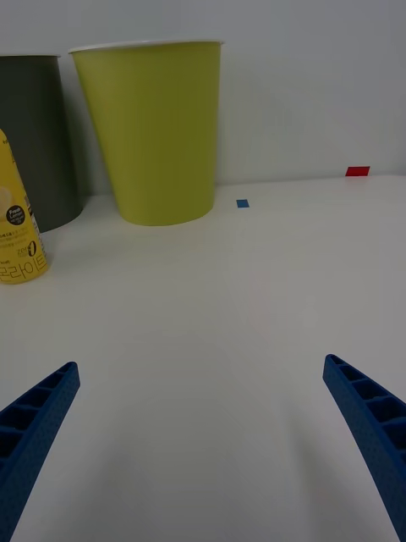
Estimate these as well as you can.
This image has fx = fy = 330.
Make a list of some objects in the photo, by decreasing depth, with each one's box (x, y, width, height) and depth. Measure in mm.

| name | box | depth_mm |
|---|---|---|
| dark gray cup | [0, 55, 82, 177] | 434 |
| yellow-green paper cup | [69, 41, 153, 184] | 399 |

